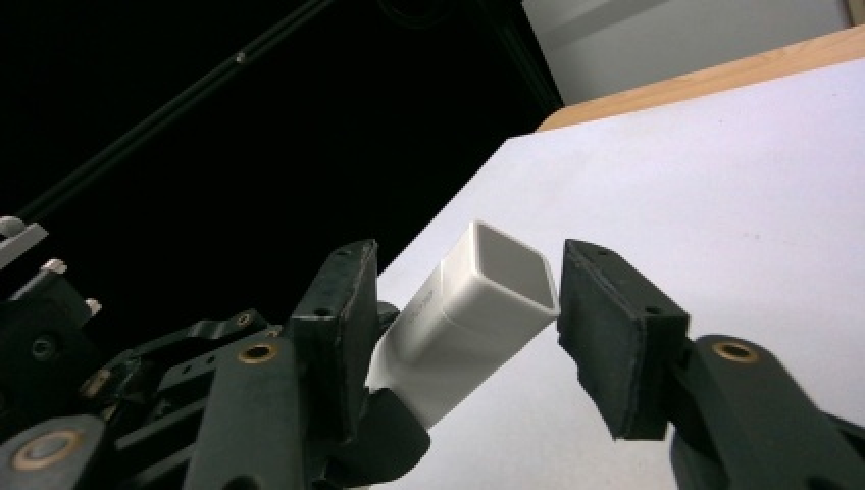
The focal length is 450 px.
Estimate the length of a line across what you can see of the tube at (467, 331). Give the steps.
True size ≈ 2.5 cm
Edge pixels: (418, 293), (505, 360)
Apparent size = √((505 - 418)² + (360 - 293)²) = 110 px
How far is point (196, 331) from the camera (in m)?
0.156
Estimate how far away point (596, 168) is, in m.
0.417
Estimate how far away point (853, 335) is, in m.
0.181
